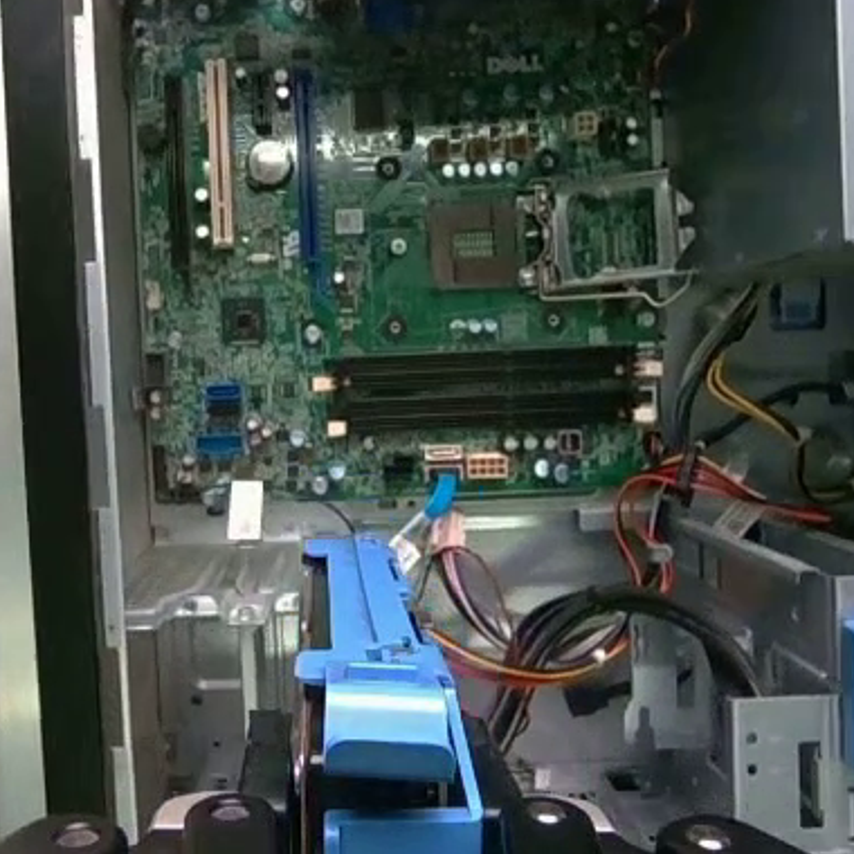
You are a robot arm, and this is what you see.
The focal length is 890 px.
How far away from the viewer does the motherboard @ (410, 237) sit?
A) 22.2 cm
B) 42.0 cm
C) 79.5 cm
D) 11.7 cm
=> B
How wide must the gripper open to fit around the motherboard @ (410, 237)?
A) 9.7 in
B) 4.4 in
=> A
